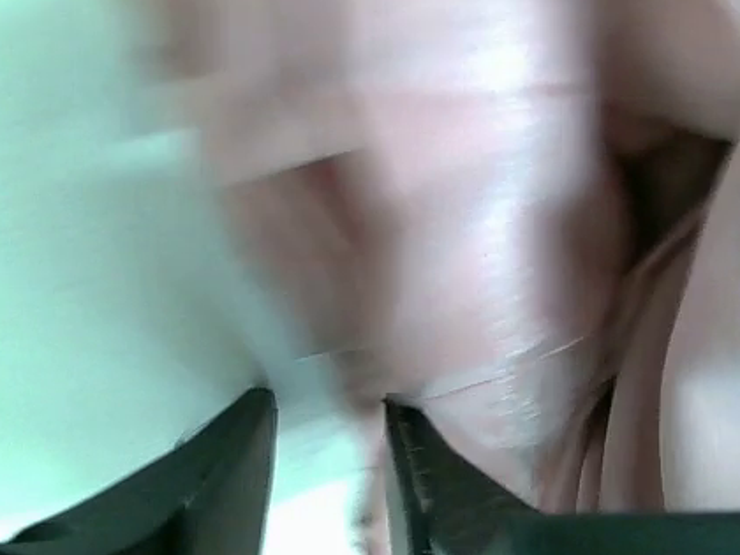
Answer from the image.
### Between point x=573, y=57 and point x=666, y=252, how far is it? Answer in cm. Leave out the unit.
4.6

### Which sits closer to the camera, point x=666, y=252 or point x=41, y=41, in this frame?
point x=41, y=41

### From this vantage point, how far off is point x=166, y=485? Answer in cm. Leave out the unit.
9.0

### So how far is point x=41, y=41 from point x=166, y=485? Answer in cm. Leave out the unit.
5.9

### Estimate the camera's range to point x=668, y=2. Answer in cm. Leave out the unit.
9.9

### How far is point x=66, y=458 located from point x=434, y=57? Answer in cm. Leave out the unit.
10.6

